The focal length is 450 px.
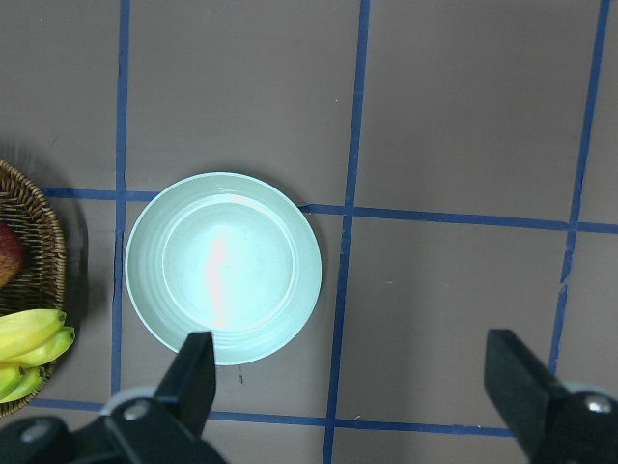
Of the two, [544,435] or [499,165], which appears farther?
[499,165]

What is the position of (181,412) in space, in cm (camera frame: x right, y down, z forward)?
(-3.3, 4.5, 11.1)

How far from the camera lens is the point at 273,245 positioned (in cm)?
47.4

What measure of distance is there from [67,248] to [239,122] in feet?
0.75

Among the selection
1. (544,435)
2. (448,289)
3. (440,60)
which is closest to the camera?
(544,435)

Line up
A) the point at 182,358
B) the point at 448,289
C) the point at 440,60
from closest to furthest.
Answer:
the point at 182,358 < the point at 440,60 < the point at 448,289

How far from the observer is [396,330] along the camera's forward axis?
0.49m

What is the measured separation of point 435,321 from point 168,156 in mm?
335

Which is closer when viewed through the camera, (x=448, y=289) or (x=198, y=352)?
(x=198, y=352)

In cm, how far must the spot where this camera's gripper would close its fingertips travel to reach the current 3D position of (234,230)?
33.0

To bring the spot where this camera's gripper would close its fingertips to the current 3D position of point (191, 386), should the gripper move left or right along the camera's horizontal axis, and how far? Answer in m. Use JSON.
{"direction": "left", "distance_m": 0.044}

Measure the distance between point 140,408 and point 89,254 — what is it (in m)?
0.43

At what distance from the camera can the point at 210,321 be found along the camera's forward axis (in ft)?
1.59

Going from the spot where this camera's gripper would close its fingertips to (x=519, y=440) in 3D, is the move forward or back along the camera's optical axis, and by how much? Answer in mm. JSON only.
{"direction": "back", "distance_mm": 38}

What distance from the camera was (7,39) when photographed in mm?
454

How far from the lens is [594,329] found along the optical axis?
1.628 feet

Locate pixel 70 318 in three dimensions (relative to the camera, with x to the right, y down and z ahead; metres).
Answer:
(-0.267, 0.096, 0.489)

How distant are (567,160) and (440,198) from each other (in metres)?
0.14

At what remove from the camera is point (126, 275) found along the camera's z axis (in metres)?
0.46

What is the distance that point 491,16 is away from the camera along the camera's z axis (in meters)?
0.46

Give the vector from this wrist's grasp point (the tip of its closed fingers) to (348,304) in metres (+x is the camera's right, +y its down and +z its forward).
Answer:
(0.022, 0.041, 0.331)

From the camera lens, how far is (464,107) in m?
0.47

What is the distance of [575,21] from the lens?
17.95 inches

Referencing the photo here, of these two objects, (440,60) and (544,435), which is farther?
(440,60)

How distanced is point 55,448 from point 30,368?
16.56 inches

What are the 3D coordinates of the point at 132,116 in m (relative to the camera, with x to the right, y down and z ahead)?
(-0.189, -0.117, 0.464)

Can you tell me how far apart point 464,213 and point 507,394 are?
0.37 m
